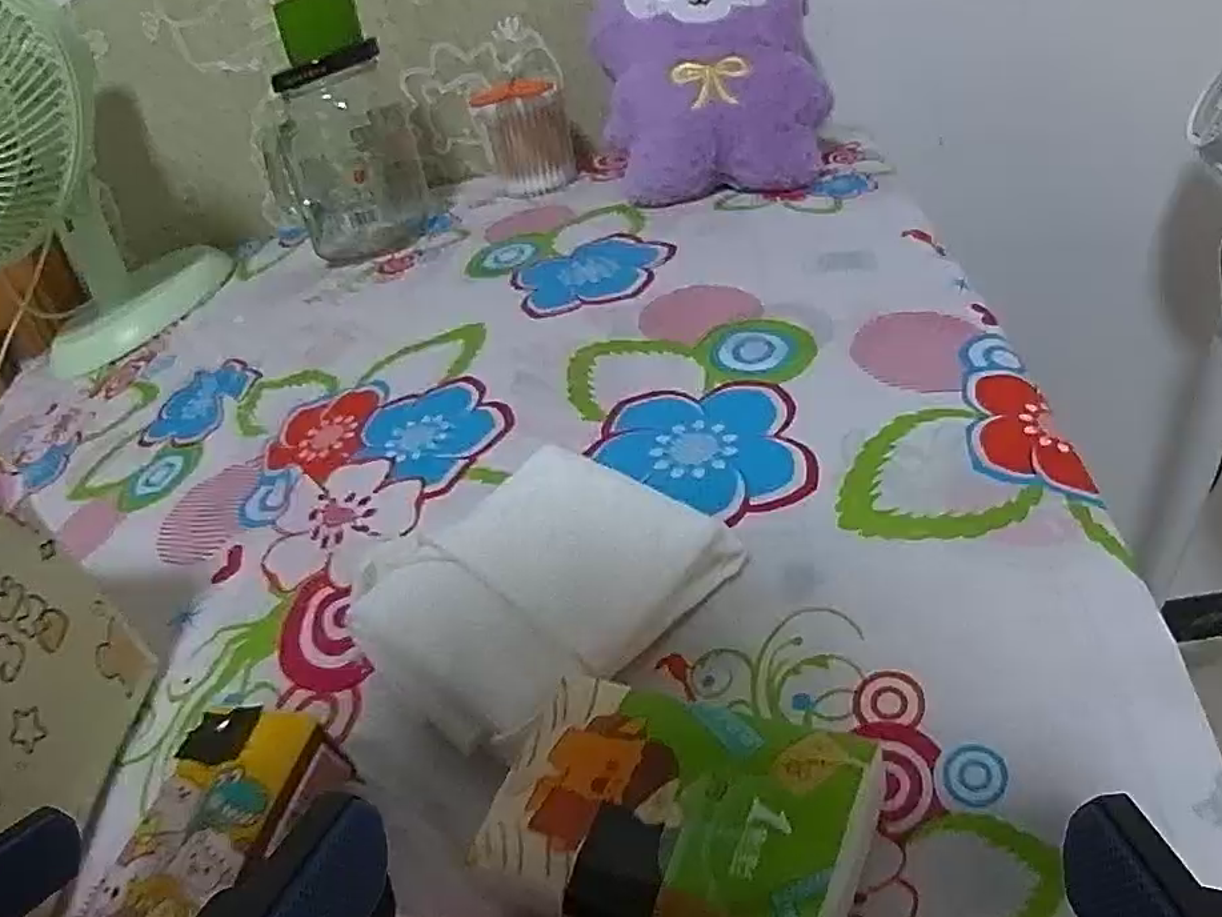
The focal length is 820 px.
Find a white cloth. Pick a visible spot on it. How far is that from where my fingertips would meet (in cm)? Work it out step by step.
Where the fingertips would meet: at (728, 793), depth ≈ 12.9 cm
White cloth: at (569, 564), depth ≈ 20.4 cm
Forward = object depth − fingertip depth = 20.4 − 12.9 = 7.5 cm
Right of the fingertips ≈ -3.9 cm
Down from the fingertips ≈ -3.7 cm
Total distance = √(forward² + right² + down²) = √(7.5² + (-3.9)² + (-3.7)²) = 9.2 cm
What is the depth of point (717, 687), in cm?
20.3
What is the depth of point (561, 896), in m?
0.143
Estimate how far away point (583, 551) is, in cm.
20.8
